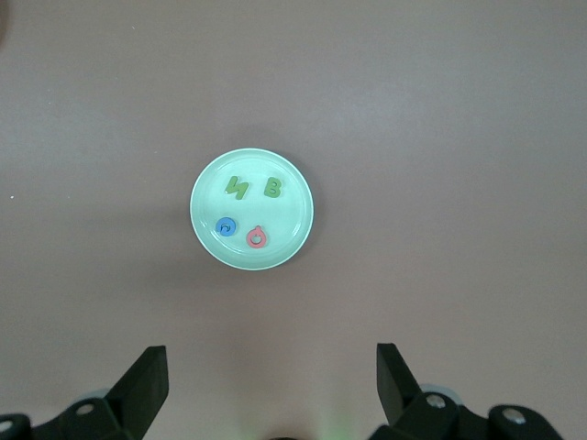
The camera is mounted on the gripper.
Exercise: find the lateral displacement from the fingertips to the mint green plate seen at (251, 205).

2.3 inches to the left

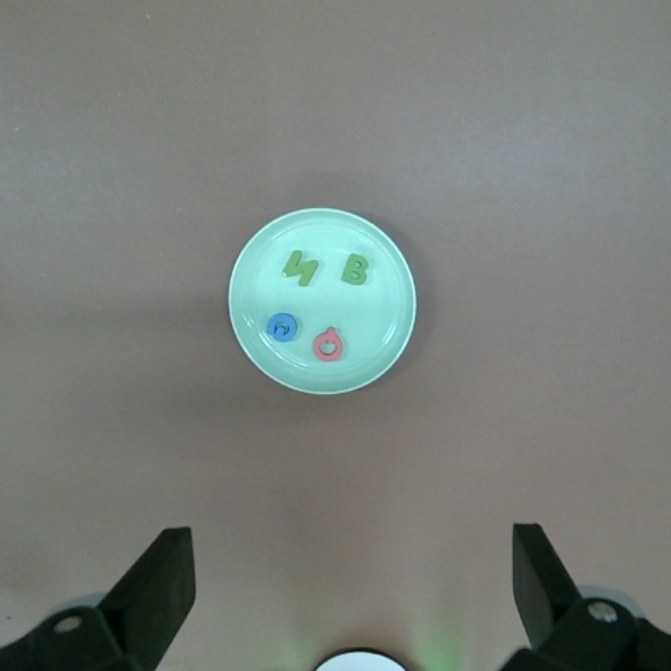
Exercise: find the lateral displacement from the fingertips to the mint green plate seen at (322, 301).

2.3 inches to the left

